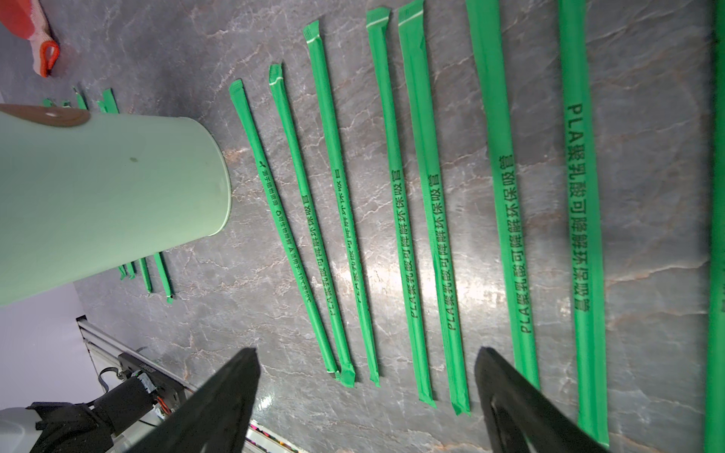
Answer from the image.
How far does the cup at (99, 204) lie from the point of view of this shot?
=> 15.1 cm.
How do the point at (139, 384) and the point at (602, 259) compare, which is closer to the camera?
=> The point at (602, 259).
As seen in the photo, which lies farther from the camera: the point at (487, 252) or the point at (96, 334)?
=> The point at (96, 334).
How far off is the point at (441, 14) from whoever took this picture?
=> 12.4 cm.
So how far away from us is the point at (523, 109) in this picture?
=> 11.8 cm.
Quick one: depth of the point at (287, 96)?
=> 17.5 cm.
